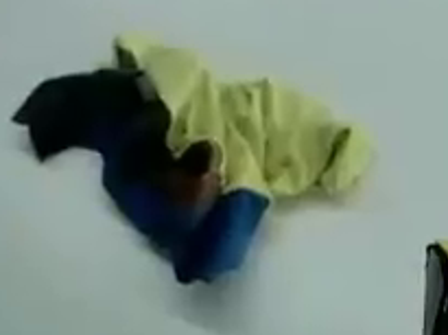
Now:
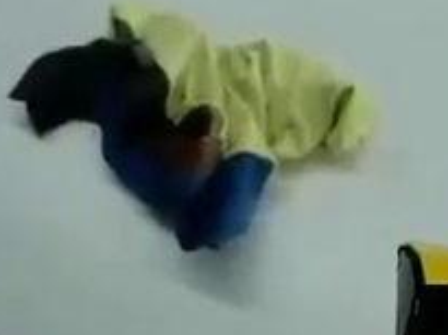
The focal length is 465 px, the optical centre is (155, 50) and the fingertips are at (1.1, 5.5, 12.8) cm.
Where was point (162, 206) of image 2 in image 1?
[161, 238]
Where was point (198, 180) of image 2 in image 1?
[198, 214]
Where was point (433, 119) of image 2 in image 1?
[428, 159]
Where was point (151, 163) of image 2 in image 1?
[152, 194]
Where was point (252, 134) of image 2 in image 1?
[250, 170]
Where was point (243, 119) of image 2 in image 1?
[242, 154]
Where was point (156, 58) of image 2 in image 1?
[158, 91]
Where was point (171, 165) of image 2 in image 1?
[171, 197]
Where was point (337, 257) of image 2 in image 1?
[329, 292]
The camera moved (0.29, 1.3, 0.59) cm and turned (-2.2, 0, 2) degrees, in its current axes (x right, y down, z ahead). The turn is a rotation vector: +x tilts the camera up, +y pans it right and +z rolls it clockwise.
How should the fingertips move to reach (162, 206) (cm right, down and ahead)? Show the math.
Same point in image 1: (161, 238)
Lens distortion: too large to triangulate
Depth ≈ 32.2 cm
Right of the camera ≈ 0.5 cm
Down from the camera ≈ 11.2 cm
From the fingertips = (right, down, depth) − fingertips = (0.5, 11.2, 32.2) − (1.1, 5.5, 12.8) = (-0.6, 5.7, 19.4) cm
Between the fingers? no
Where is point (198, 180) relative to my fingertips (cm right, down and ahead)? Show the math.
Same point in image 1: (198, 214)
Lens distortion: too large to triangulate
Depth ≈ 27.7 cm
Right of the camera ≈ 2.7 cm
Down from the camera ≈ 8.0 cm
From the fingertips = (right, down, depth) − fingertips = (2.7, 8.0, 27.7) − (1.1, 5.5, 12.8) = (1.6, 2.5, 14.9) cm
Between the fingers? no
